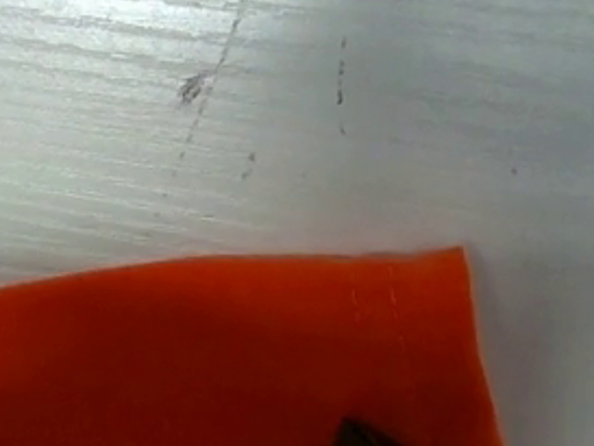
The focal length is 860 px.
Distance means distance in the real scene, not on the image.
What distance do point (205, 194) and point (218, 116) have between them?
1.3 cm

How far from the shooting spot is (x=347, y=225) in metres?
0.144

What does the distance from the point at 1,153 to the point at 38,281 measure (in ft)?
0.076

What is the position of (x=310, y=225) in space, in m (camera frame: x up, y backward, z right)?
(-0.001, -0.144, 0.002)

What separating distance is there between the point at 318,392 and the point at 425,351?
0.75 inches

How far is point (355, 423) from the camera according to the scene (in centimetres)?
14.3

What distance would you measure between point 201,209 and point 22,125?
0.109ft

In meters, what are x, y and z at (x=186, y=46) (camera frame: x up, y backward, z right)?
(0.028, -0.138, -0.018)

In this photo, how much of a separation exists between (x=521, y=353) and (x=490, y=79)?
45mm

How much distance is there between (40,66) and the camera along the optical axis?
13.9cm

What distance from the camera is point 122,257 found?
5.73 inches

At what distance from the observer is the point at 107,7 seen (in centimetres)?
13.7

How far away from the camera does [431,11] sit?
137 mm

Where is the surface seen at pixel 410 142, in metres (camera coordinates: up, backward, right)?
(0.012, -0.141, 0.017)

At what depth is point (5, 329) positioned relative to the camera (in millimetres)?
147

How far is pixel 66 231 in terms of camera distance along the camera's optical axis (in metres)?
0.145

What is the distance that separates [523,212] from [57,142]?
2.98 inches

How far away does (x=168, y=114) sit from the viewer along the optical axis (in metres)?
0.140
